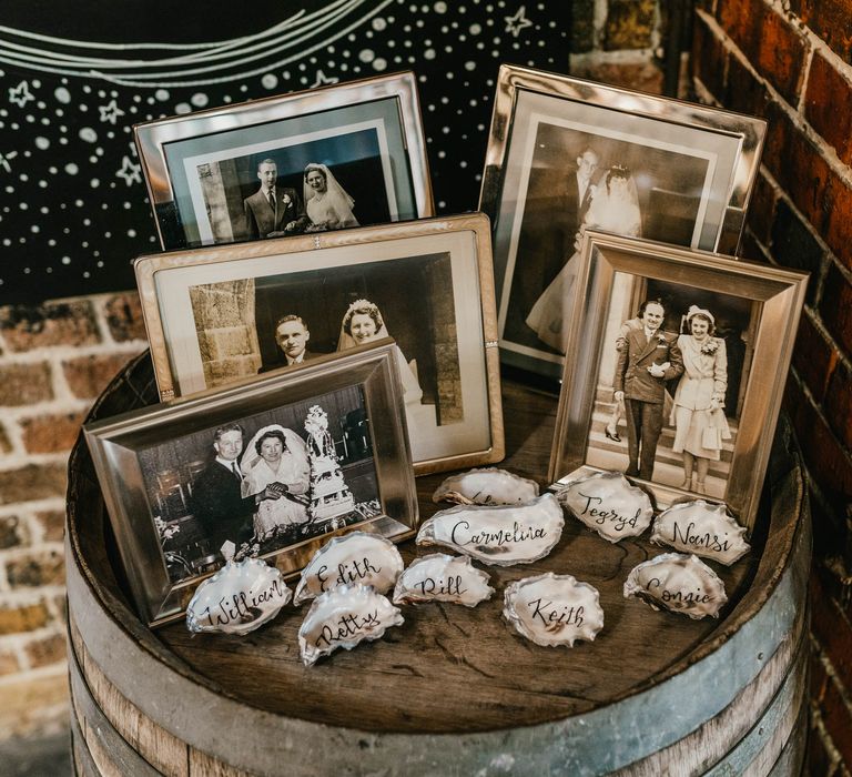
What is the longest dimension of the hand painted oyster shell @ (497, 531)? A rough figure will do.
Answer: My estimate is 0.11 m.
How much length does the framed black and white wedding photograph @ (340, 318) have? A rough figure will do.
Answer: 0.29 m end to end.
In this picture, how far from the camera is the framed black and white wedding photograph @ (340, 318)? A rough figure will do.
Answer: The camera is 1.06 m from the framed black and white wedding photograph @ (340, 318).
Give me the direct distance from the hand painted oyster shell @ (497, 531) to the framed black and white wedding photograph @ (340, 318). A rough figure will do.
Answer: About 0.21 m, straight-line.
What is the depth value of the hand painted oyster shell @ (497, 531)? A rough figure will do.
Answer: It's about 1.00 m away.
